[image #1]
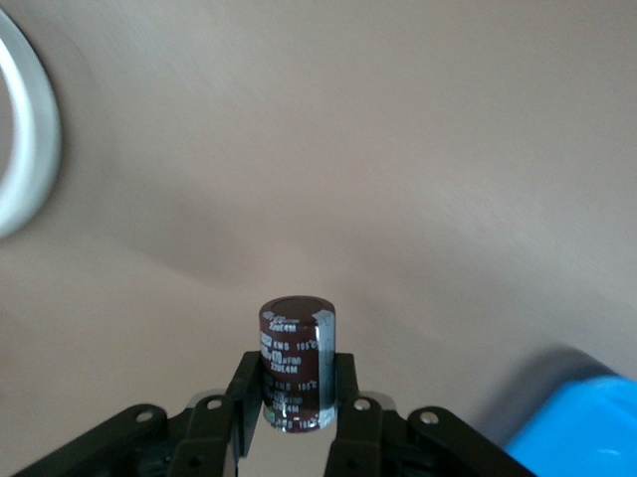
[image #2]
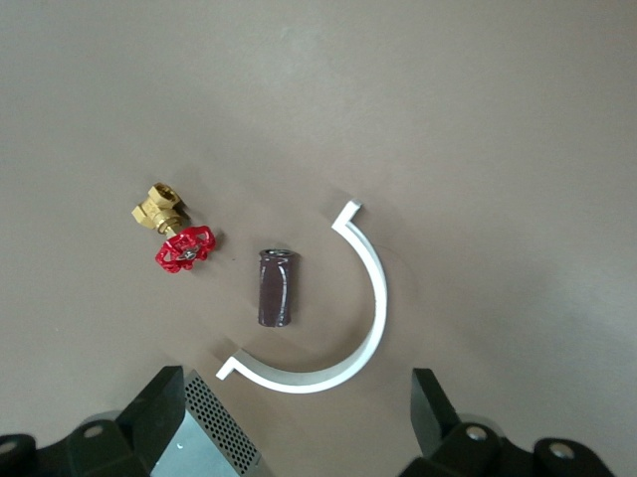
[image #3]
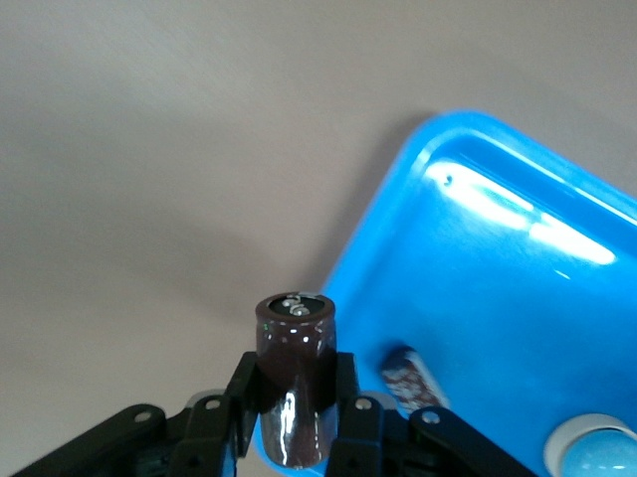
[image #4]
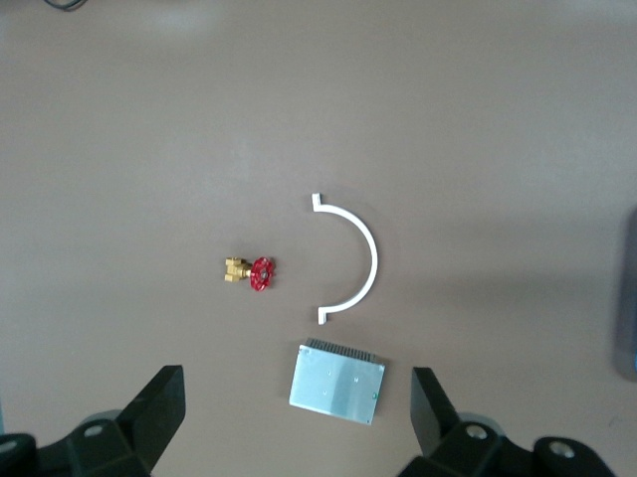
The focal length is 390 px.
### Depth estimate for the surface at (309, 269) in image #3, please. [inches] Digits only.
10.3

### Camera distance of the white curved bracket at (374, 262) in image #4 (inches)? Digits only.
22.3

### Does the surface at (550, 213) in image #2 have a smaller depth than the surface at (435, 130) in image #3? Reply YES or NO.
NO.

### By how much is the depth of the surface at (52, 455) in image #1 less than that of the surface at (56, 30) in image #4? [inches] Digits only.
20.7

